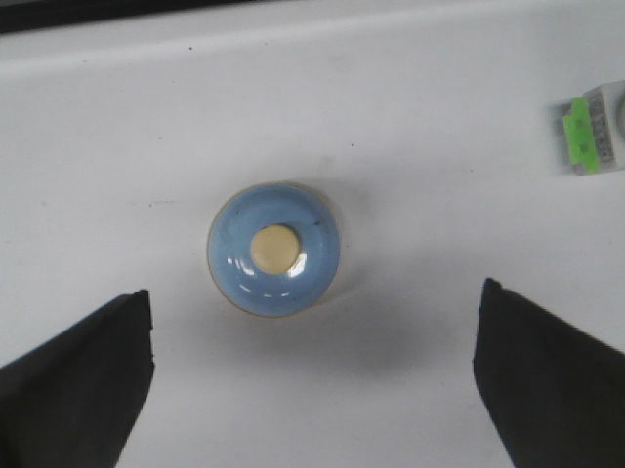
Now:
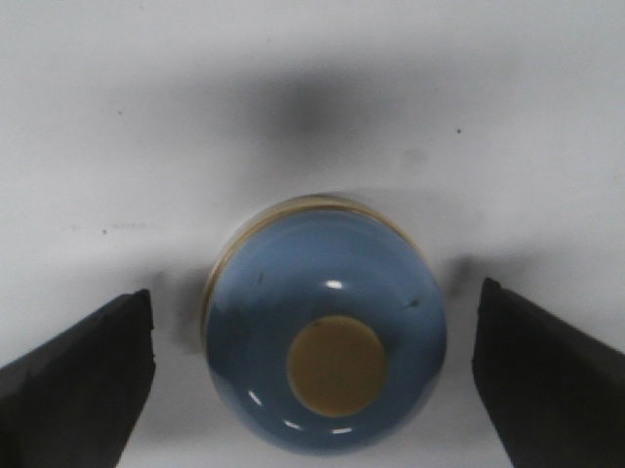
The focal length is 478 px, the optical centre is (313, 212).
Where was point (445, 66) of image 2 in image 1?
[344, 109]
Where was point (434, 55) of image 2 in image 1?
[336, 103]
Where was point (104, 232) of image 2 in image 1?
[150, 206]
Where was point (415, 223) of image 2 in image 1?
[331, 198]
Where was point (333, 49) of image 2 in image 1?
[279, 101]
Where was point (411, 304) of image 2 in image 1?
[315, 223]
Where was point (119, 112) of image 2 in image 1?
[160, 139]
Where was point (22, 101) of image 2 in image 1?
[106, 134]
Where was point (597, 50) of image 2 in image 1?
[430, 98]
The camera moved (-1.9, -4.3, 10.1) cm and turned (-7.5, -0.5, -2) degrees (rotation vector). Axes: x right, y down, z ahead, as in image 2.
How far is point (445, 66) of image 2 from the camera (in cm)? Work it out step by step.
Match in image 1: (344, 109)
Lens distortion: small
Without the rotation = (344, 109) rotated by (7.5, 0.5, 2) degrees = (354, 42)
Disparity in x = 354 - 445 = -91 px
Pixels from centre = 354 - 313 = 41 px
Depth = (focal length * move right - pixels from centre * move ahead) / disparity = (478 * (-1.9) - 41 * 10.1) / (-91) = (-908.2 - 414.1) / (-91) = -1322.3 / (-91) = 14.5 cm
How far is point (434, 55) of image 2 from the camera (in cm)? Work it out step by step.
Match in image 1: (336, 103)
Lens distortion: small
Without the rotation = (336, 103) rotated by (7.5, 0.5, 2) degrees = (346, 36)
Disparity in x = 346 - 434 = -88 px
Pixels from centre = 346 - 313 = 33 px
Depth = (focal length * move right - pixels from centre * move ahead) / disparity = (478 * (-1.9) - 33 * 10.1) / (-88) = (-908.2 - 333.3) / (-88) = -1241.5 / (-88) = 14.1 cm
